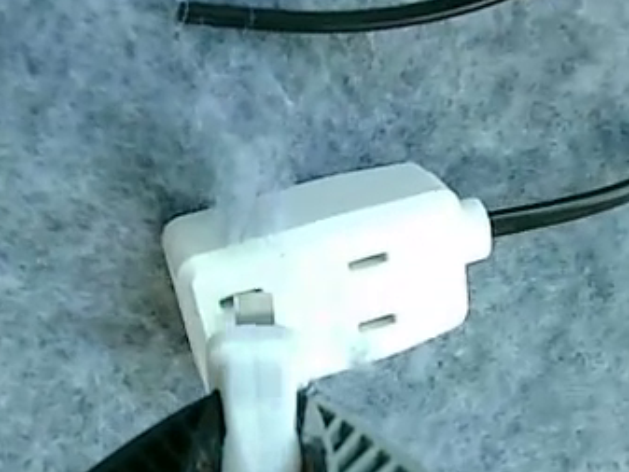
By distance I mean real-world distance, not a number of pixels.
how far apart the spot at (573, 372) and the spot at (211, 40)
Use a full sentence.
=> Measured in 3D, the distance from the spot at (573, 372) to the spot at (211, 40) is 109 mm.
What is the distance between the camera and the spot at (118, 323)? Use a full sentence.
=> Measured from the camera, the spot at (118, 323) is 152 mm away.
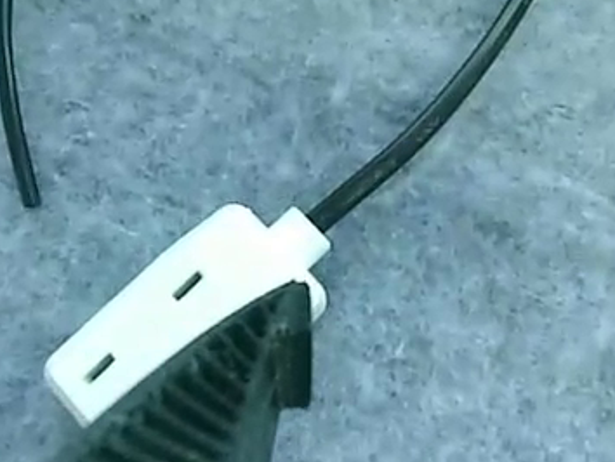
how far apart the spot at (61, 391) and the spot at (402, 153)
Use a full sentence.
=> Measured in 3D, the distance from the spot at (61, 391) to the spot at (402, 153) is 81 mm.
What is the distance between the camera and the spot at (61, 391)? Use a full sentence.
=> Measured from the camera, the spot at (61, 391) is 154 mm away.
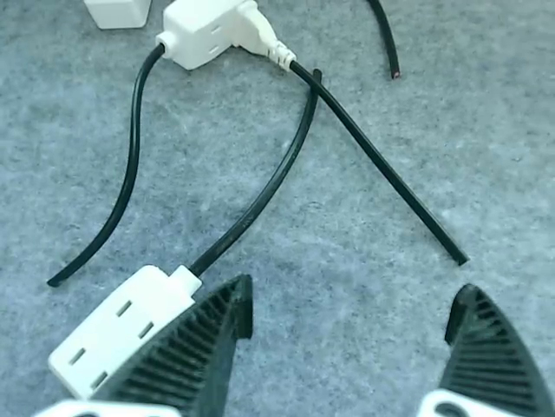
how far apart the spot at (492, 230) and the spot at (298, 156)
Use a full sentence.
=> Measured in 3D, the distance from the spot at (492, 230) to the spot at (298, 156) is 93 mm.
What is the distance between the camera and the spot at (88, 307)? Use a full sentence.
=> Measured from the camera, the spot at (88, 307) is 168 mm away.
